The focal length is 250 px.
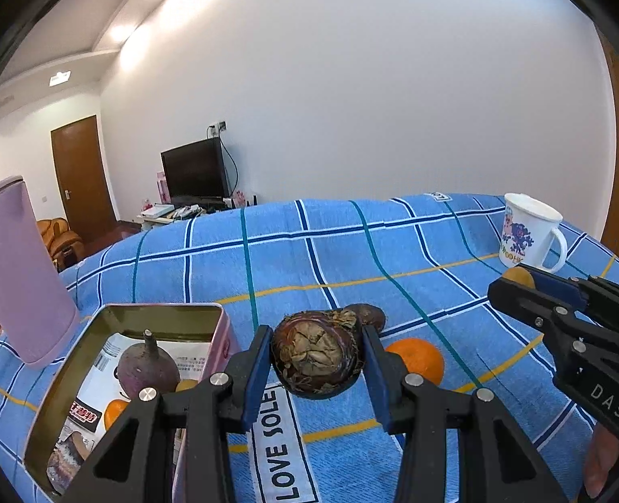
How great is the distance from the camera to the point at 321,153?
1.331 m

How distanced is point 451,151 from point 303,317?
1232 millimetres

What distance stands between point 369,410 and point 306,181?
4.659 feet

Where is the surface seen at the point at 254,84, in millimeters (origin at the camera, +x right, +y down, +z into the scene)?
(-352, -1079, 1303)

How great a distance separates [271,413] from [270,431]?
0.014 metres

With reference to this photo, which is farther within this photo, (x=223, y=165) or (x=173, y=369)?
(x=223, y=165)

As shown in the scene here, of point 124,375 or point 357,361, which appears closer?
point 357,361

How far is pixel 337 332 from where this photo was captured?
100mm

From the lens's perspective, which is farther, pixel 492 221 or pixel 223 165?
pixel 223 165

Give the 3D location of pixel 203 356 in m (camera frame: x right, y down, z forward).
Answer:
(-0.092, 0.089, 0.186)

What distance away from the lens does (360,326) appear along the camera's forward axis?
0.356ft

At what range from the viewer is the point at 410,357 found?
13.8 cm

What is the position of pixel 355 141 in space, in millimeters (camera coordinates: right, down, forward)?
(241, -585, 1210)

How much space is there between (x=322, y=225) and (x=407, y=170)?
1.031 m

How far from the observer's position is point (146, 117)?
1.929 meters

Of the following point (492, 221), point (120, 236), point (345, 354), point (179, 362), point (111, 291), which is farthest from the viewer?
point (120, 236)

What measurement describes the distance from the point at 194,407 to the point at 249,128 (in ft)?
5.565

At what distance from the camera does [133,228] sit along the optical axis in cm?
303.2

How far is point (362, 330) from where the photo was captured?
10.8 cm

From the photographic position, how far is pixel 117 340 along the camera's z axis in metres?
0.191

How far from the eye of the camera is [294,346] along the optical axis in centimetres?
9.6

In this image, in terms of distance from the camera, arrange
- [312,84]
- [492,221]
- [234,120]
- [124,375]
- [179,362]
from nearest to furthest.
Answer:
[124,375]
[179,362]
[492,221]
[312,84]
[234,120]

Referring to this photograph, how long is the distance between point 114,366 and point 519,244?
0.494m
